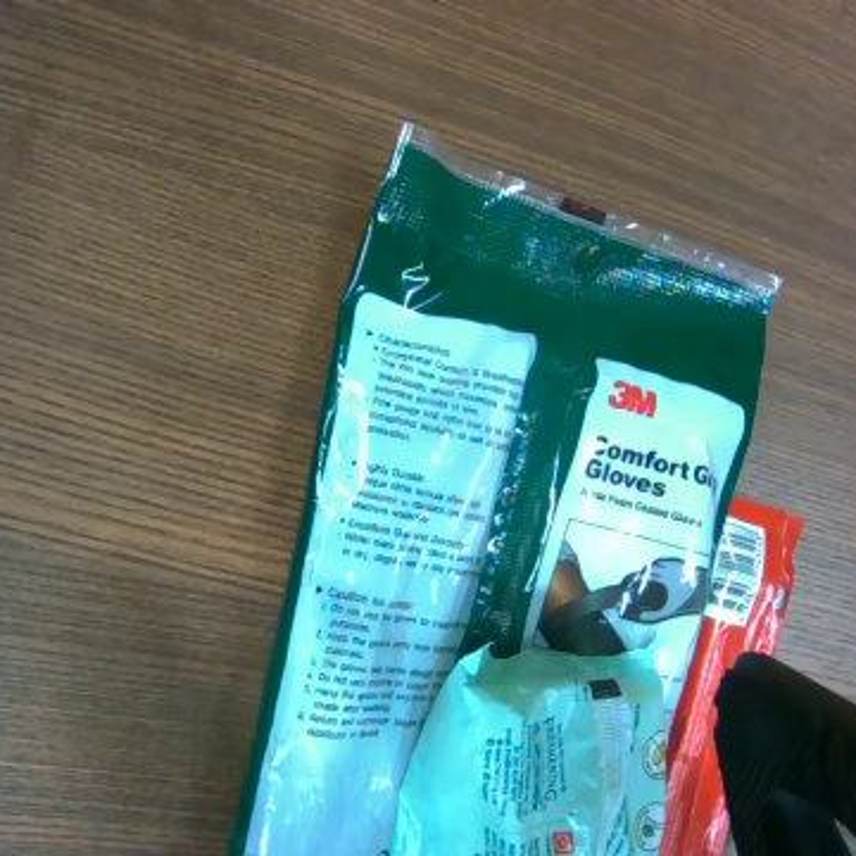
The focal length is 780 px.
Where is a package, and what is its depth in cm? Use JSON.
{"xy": [550, 353], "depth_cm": 21.2}
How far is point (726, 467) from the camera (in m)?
0.232
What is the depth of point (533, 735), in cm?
18.1
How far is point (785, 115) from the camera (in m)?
0.249
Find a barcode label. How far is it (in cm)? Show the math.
Pixel: (740, 545)
Edge pixels: (727, 621), (747, 523)
Span in the image = sqrt((747 - 727)^2 + (621 - 523)^2) = 100 px
True span ≈ 3.1 cm
Depth = focal length * true span / span in the image = 780 * 3.1 / 100 = 24.2 cm
